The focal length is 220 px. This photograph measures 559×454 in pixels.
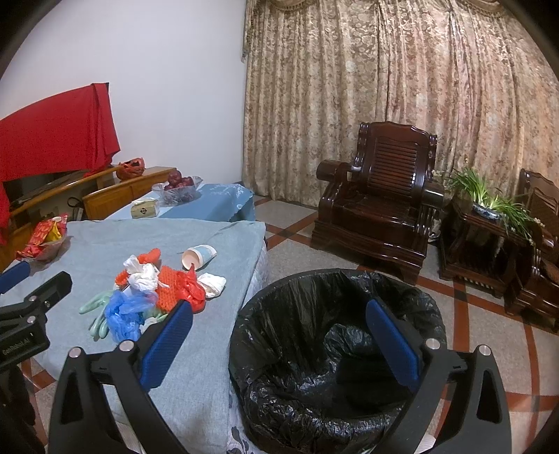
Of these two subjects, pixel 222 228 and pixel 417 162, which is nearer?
pixel 222 228

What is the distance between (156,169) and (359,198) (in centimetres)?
171.3

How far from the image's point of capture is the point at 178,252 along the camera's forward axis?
0.577m

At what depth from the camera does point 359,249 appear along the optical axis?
135.0 cm

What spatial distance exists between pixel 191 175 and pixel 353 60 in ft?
6.958

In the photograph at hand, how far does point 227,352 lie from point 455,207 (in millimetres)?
1640

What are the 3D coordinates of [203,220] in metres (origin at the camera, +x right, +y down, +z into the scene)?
(-0.276, -0.060, 0.769)

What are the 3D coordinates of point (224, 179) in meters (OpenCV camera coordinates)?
(-0.677, -0.724, 2.608)

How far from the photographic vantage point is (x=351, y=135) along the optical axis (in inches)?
72.09

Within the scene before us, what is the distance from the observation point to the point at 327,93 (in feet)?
5.896

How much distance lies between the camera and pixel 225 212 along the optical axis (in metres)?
1.045

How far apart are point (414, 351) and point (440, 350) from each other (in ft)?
0.035

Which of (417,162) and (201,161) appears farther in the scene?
(201,161)

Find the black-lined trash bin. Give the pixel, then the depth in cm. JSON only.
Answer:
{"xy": [335, 349], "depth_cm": 42.1}

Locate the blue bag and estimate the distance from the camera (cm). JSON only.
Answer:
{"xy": [124, 313], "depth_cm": 27.4}

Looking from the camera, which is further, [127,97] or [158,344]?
[127,97]

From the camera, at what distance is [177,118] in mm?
1797

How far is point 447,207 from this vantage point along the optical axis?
4.475 feet

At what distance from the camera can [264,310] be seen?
37.3cm
